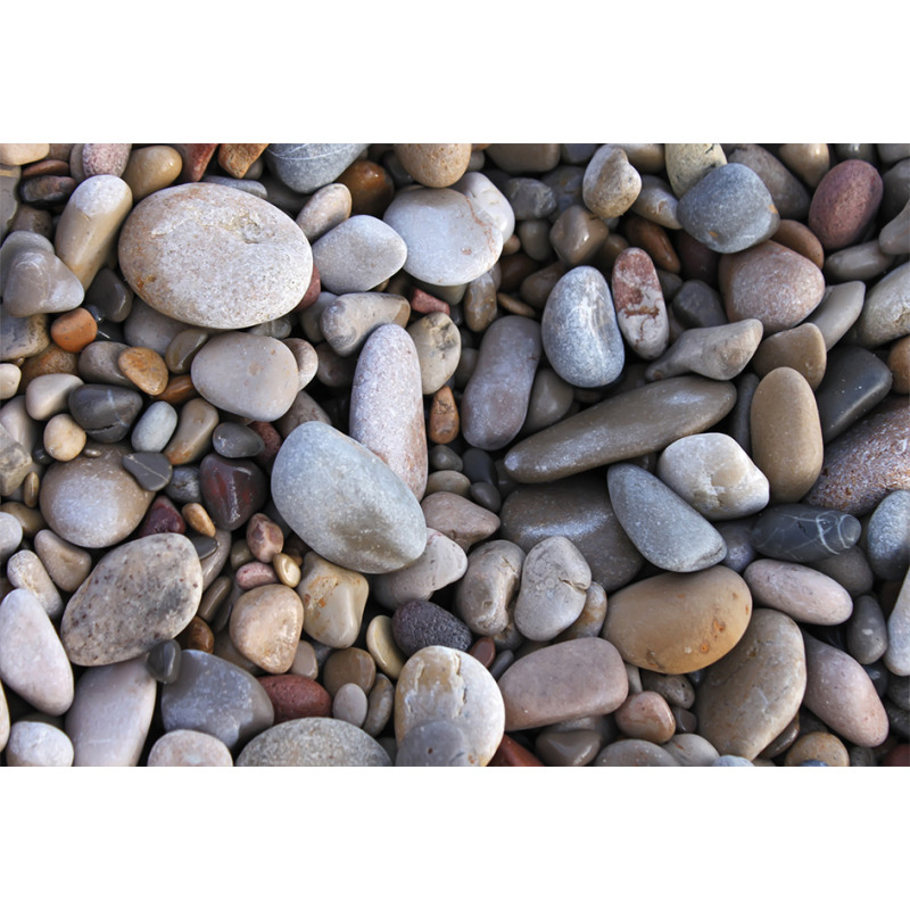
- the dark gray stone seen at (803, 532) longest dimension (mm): 41
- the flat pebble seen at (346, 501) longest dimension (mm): 66
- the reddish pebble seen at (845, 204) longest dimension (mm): 40
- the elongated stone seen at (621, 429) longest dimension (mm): 99
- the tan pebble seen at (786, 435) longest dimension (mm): 53
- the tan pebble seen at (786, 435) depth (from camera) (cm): 43.1
